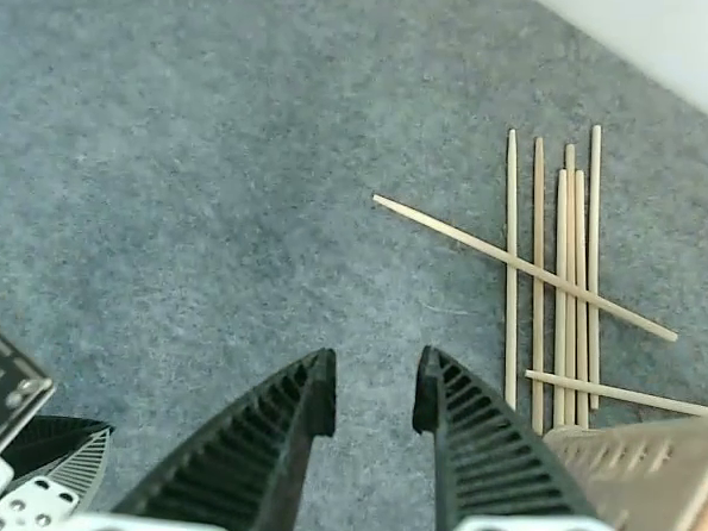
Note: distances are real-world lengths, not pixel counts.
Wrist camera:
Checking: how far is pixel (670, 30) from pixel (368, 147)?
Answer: ~23 cm
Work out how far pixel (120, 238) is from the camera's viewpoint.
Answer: About 33 cm.
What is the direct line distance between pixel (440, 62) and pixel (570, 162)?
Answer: 12 cm
